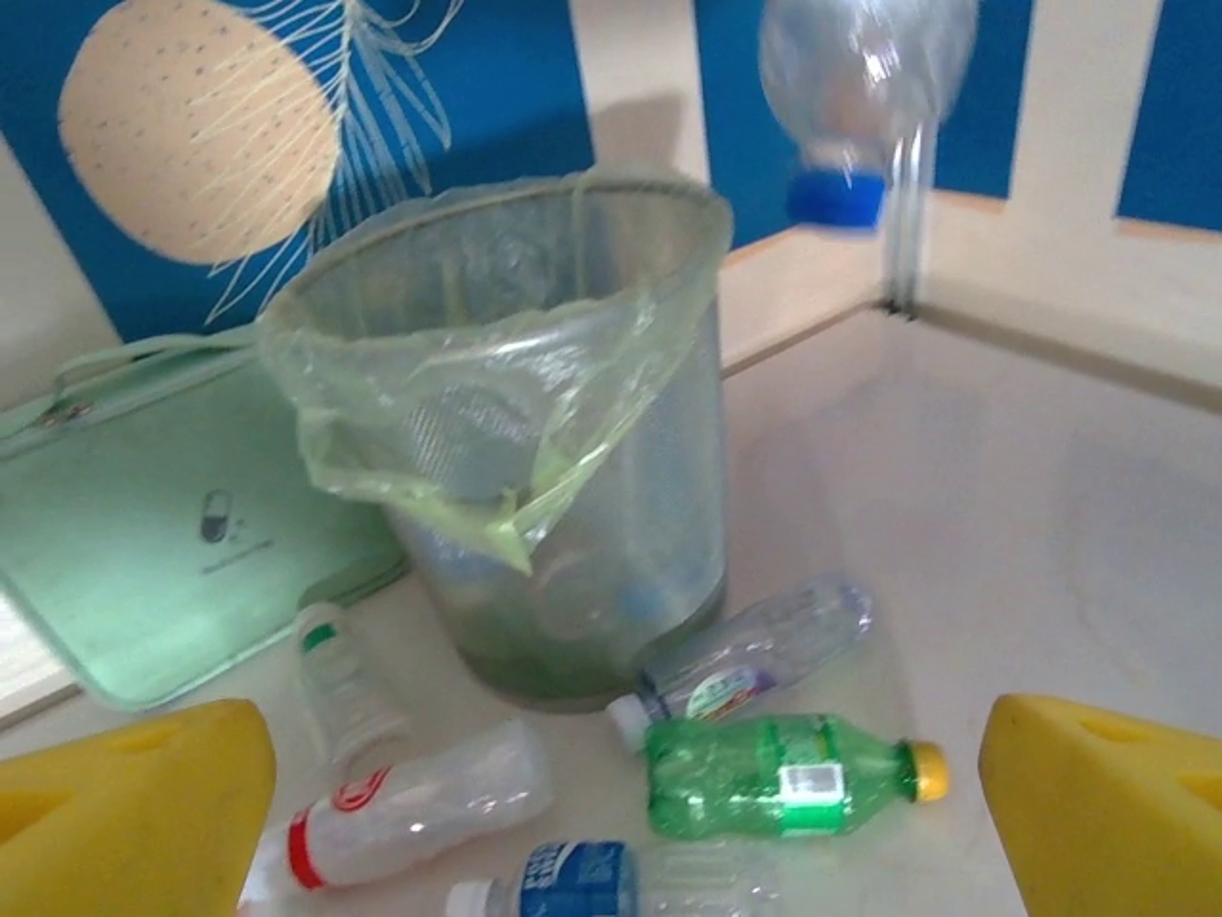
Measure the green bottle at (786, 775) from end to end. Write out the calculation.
Actual size ≈ 15.8 cm
Edges: (649, 781), (945, 769)
Size in pixels = sqrt((945 - 649)^2 + (781 - 769)^2) = 296 px
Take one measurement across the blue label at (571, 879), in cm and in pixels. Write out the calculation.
Actual size ≈ 5.1 cm
Edges: (524, 879), (632, 879)
Size in pixels = 632 - 524 = 108 px
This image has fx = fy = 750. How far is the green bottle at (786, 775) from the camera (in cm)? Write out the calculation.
Depth = focal length * actual size / size in pixels = 750 * 15.8 / 296 = 40.0 cm
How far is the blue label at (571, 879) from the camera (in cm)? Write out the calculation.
Depth = focal length * actual size / size in pixels = 750 * 5.1 / 108 = 35.4 cm
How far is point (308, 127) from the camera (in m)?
0.550
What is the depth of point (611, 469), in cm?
38.3
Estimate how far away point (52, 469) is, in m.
0.462
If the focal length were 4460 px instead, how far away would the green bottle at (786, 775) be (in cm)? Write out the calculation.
Depth = focal length * actual size / size in pixels = 4460 * 15.8 / 296 = 238.1 cm
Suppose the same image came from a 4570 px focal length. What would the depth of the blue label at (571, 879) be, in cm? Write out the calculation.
Depth = focal length * actual size / size in pixels = 4570 * 5.1 / 108 = 215.8 cm
